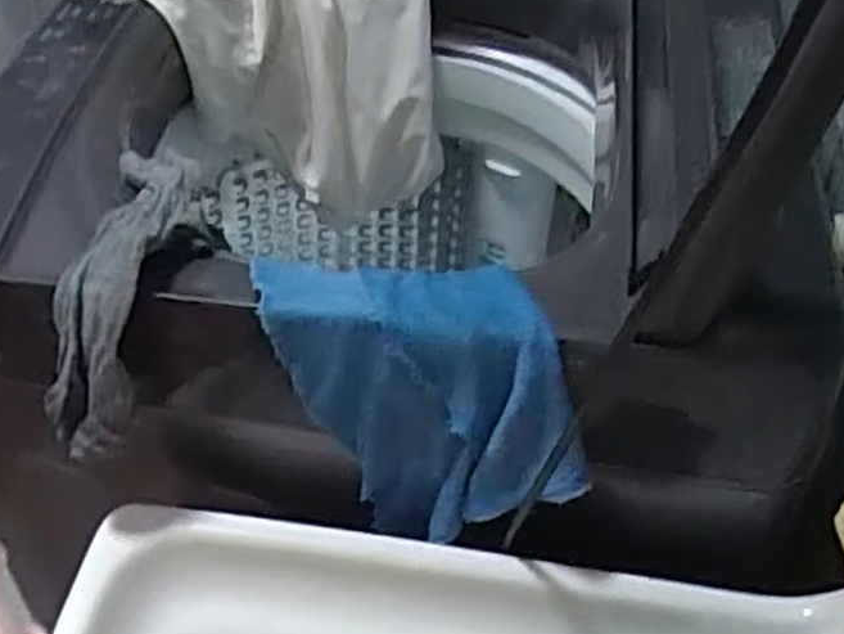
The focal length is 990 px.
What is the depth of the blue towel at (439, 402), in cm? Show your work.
Endpoints: (250, 266), (586, 489)
Real size ≈ 23.7 cm
Size in the image = sqrt((586 - 250)^2 + (489 - 266)^2) = 403 px
Depth = focal length * real size / size in the image = 990 * 23.7 / 403 = 58.2 cm
